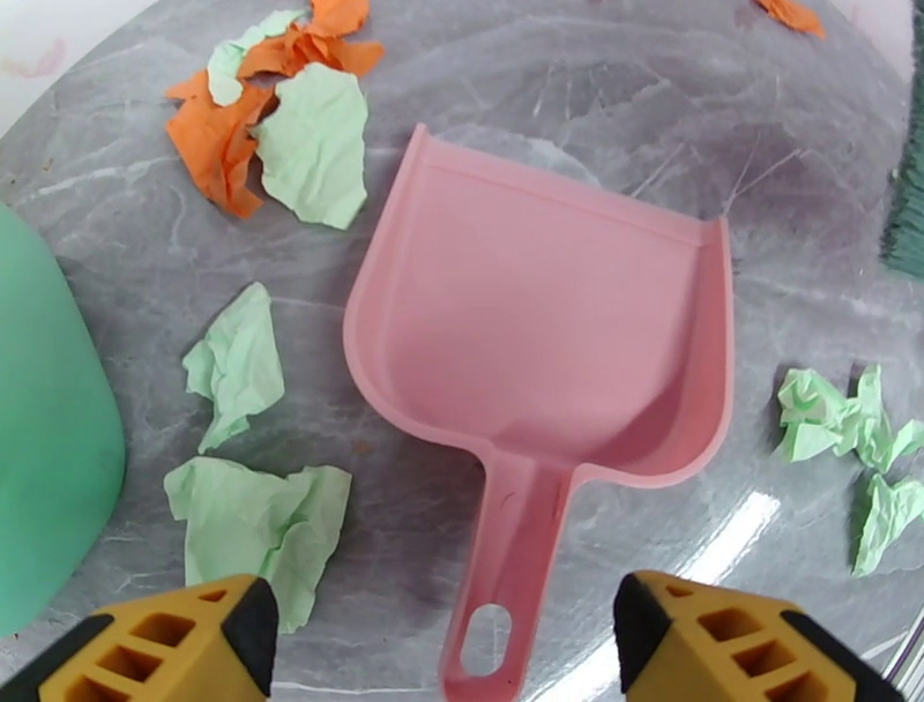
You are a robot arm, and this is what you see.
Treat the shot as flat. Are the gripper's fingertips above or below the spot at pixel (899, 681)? above
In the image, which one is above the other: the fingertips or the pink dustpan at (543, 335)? the pink dustpan at (543, 335)
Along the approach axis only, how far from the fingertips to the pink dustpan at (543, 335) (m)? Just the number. 0.108
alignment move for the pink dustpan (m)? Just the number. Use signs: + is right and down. 0.034, -0.010
